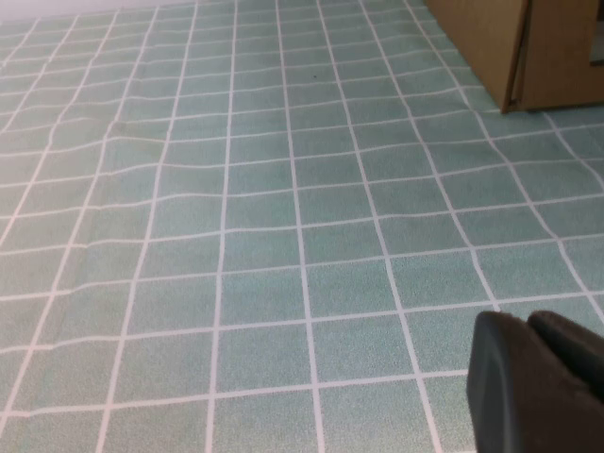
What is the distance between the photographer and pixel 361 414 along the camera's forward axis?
9.66 inches

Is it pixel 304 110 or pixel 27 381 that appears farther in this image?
pixel 304 110

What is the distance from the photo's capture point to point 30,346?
0.942 ft

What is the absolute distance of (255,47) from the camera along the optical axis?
1.821 feet

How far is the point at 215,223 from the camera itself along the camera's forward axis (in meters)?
0.352

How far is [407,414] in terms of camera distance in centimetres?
24.4

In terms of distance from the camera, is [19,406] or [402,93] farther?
[402,93]

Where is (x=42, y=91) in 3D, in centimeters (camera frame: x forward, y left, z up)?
(51.4, 22.5, 12.7)

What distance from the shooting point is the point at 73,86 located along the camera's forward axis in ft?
1.693

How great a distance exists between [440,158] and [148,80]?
276 millimetres

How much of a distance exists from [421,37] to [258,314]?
36.7 centimetres

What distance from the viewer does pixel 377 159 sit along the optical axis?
39.2cm

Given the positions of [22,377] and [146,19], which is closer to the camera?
[22,377]

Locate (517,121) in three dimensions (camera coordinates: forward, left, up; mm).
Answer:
(417, -160, 81)

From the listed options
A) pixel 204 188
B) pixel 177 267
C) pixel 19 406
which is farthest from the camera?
pixel 204 188

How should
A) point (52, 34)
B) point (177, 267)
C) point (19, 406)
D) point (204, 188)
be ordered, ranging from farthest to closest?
point (52, 34) > point (204, 188) > point (177, 267) > point (19, 406)

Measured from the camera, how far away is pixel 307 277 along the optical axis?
1.019 feet

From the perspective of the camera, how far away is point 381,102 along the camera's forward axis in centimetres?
45.4

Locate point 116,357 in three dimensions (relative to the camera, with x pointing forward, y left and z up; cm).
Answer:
(27.8, 8.7, -6.0)

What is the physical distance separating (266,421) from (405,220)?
152 mm

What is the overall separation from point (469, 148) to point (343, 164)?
0.286 feet

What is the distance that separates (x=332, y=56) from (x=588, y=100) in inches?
8.60

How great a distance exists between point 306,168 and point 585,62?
21.1cm
